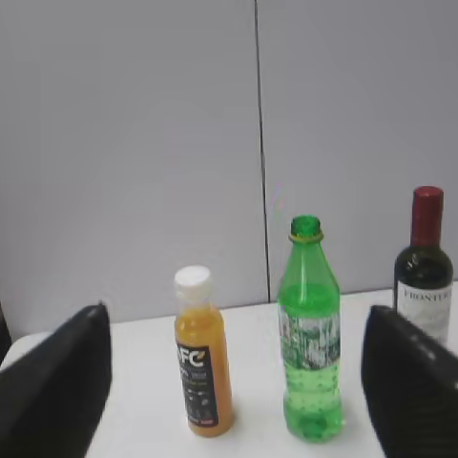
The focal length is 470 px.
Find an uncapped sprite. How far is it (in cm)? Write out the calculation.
Pixel: (308, 335)
Edge pixels: (278, 329), (339, 327)
Span in pixels = √((339 - 278)² + (329 - 327)²) = 61 px
True span ≈ 6.0 cm
Distance from the camera = focal length · true span / span in pixels = 470 · 6.0 / 61 = 46.2 cm
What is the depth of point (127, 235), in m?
0.692
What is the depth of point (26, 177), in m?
0.644
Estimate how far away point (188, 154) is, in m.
0.652
